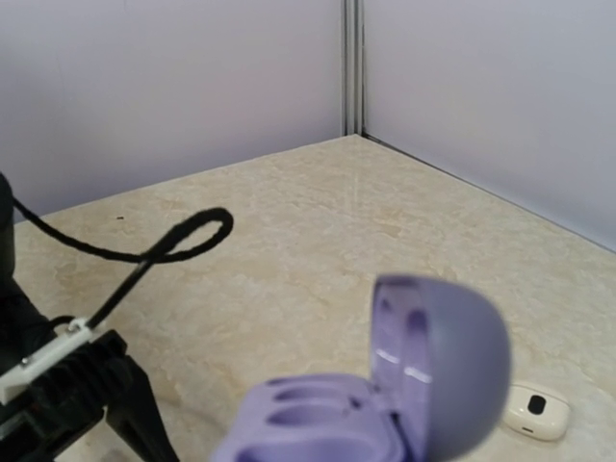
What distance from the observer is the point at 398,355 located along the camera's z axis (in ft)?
0.29

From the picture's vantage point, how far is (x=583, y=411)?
1.151 ft

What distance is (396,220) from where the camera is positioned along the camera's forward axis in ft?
2.09

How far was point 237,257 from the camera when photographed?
0.57 meters

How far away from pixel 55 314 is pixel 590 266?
0.60 m

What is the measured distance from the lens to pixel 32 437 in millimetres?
226

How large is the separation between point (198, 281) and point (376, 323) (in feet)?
1.48

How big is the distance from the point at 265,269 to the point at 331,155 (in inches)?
14.32

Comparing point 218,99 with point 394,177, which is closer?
point 394,177

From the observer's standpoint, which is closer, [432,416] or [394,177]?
[432,416]

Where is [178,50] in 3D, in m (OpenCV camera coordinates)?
(-0.201, -0.292, 0.754)

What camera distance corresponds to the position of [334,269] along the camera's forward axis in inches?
21.47

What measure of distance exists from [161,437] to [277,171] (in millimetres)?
582

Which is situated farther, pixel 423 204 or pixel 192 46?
pixel 192 46

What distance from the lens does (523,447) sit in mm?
329

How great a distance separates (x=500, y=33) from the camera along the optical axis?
63.5 centimetres

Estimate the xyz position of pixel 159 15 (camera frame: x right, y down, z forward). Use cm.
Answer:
(-22.5, -33.7, 71.4)

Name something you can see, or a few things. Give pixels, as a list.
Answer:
- lilac charging case (404, 404)
